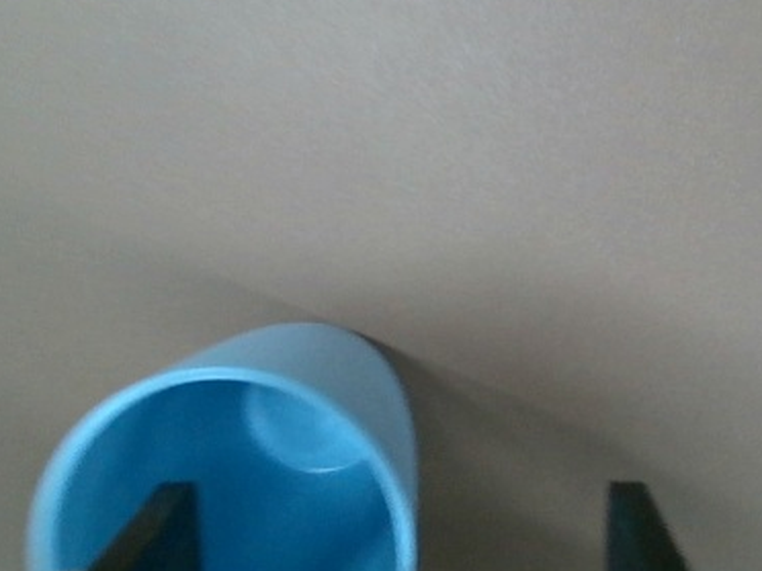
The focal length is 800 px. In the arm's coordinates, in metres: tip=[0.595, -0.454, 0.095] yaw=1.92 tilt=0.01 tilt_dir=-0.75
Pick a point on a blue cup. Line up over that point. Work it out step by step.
Blue cup: pixel (285, 418)
Where the gripper would land: (408, 475)
Error right in the image ≈ -0.044 m
Error up in the image ≈ -0.013 m (measured in the arm's xy plane; from this camera angle, the point appears above the landing spot)
Image right, in the arm's axes = (cos(yaw), sin(yaw)) = (cos(1.92), sin(1.92)) = (-0.342, 0.940)
Image up, in the arm's axes = (-sin(yaw), cos(yaw)) = (-0.940, -0.342)
Move = error right × image right + error up × image up = -0.044 × (-0.342, 0.940) + (-0.013) × (-0.940, -0.342) = (0.027, -0.037) m
New position = tip + move = (0.595, -0.454) + (0.027, -0.037) = (0.622, -0.491) m
Distance to move = √(0.027² + (-0.037)²) = 0.046 m
Lined up before moving (within 0.02 m)? 0.046 ≥ 0.02, so no
